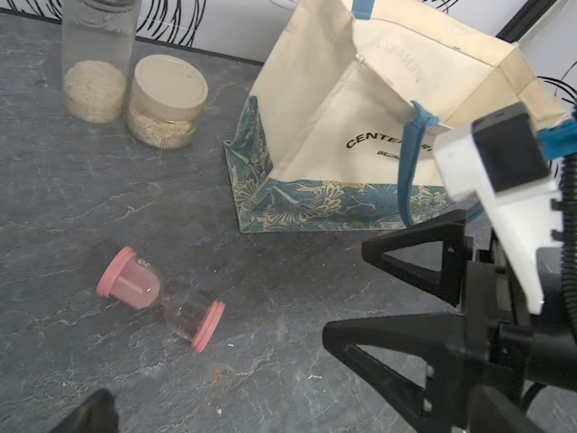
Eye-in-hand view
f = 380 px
> What direction, left or right, puts the gripper in line with the canvas bag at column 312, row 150?
Right
> What distance along the pointing axis separates the jaws from the canvas bag?
27.3 cm
